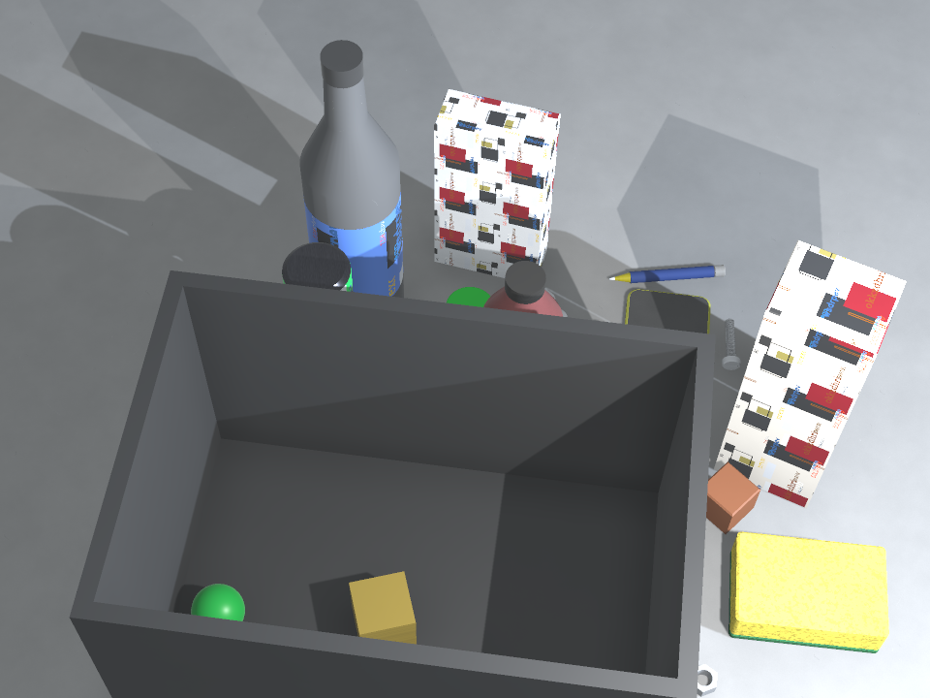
Find the depth of the pen at 671,274.
a. 4.3 ft
b. 6.6 ft
-> a.
Of the sponge at 808,592 and pixel 39,254, which has the smaller depth?
a. pixel 39,254
b. the sponge at 808,592
-> b.
Pixel 721,20 closer than pixel 615,394?
a. Yes
b. No
-> b.
What's the range from the camera to the nut at 711,677?
a. 3.7 ft
b. 6.6 ft
c. 1.2 ft
d. 2.1 ft
-> a.
Check whether the distance from the camera to the bottle at 354,178 exceeds 1.5 ft.
a. Yes
b. No
-> a.
distance camera pixel 754,325
a. 6.3 ft
b. 4.3 ft
c. 2.9 ft
d. 9.4 ft
-> b.
